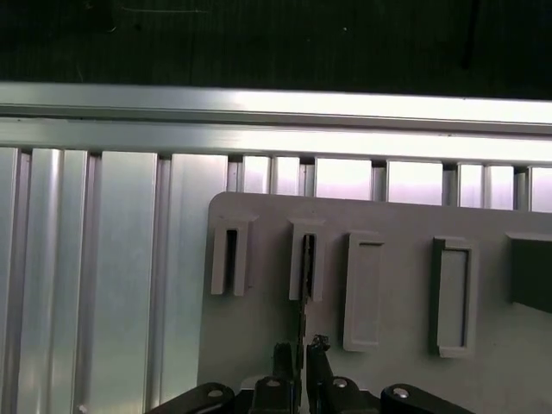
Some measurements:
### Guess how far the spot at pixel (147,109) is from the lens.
Around 18.8 centimetres.

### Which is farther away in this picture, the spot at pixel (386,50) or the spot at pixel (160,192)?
The spot at pixel (386,50).

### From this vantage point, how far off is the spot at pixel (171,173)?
Around 18.9 centimetres.

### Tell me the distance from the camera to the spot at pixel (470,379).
Around 17.8 centimetres.

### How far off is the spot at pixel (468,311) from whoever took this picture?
Around 16.8 centimetres.

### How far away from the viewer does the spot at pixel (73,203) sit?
Around 18.8 centimetres.

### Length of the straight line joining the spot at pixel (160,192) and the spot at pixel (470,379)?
Around 19.3 centimetres.

